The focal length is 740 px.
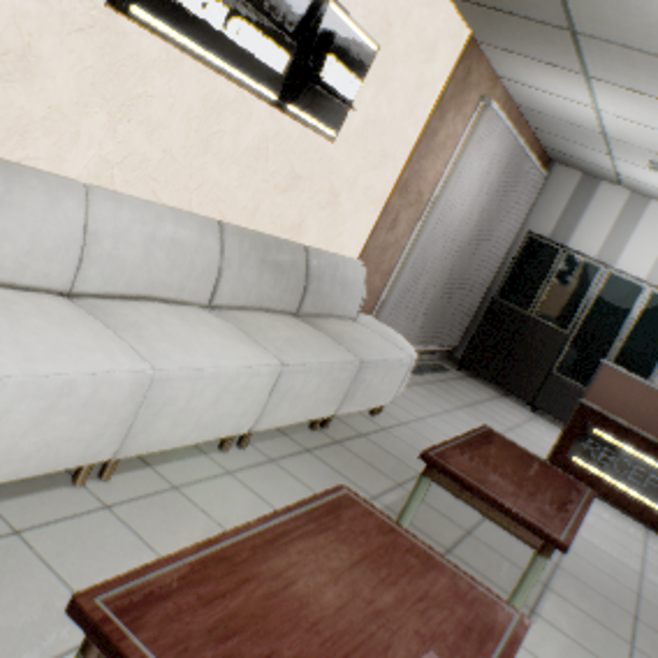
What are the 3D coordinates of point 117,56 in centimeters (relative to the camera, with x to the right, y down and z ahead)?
(-97, -125, 316)

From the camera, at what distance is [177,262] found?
392cm

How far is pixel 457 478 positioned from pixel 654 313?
278 inches

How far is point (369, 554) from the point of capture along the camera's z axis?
8.68ft

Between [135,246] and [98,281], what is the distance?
11.4 inches

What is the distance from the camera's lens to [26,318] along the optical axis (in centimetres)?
268

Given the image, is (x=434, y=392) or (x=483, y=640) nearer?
(x=483, y=640)

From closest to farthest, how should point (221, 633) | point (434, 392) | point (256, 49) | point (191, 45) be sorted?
point (221, 633), point (191, 45), point (256, 49), point (434, 392)

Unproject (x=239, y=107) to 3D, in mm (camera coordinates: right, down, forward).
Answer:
(-524, -1294, 4153)

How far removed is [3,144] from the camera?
288 cm

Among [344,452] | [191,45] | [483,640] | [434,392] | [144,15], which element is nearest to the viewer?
[483,640]

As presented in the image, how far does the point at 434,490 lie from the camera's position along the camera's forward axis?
5506 mm

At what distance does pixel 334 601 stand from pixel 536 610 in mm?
2570

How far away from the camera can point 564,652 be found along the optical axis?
4.15 metres

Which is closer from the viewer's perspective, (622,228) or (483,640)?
(483,640)

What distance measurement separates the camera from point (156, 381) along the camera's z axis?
309cm

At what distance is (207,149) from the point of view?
409cm

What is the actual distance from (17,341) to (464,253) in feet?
24.0

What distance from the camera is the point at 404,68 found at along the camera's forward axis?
569 centimetres

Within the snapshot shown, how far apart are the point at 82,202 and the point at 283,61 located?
5.22 ft

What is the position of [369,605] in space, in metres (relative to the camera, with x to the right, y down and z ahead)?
(0.10, 0.79, 2.33)

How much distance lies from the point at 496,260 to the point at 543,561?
7.22m
